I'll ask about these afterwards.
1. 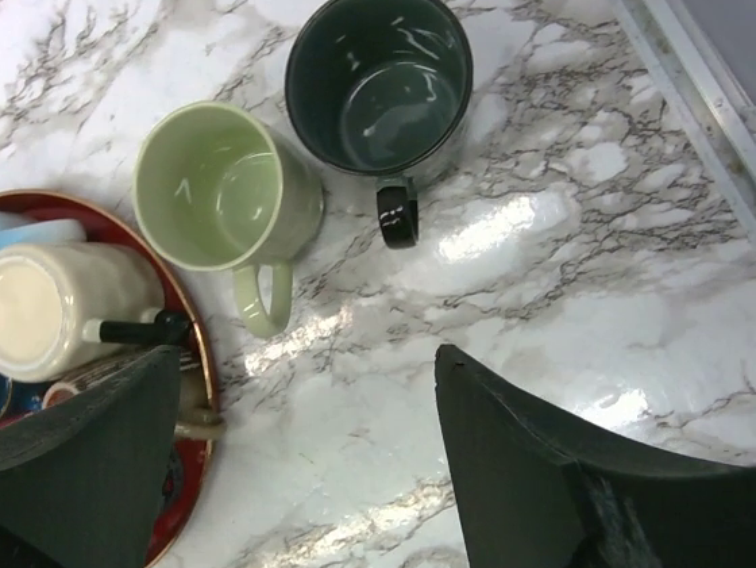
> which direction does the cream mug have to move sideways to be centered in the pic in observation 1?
right
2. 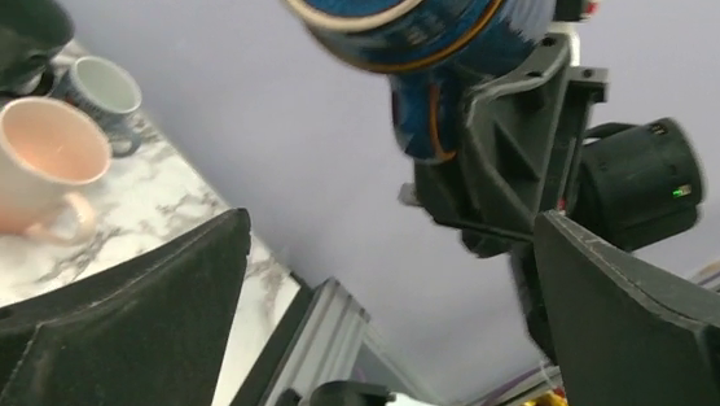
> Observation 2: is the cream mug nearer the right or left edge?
left
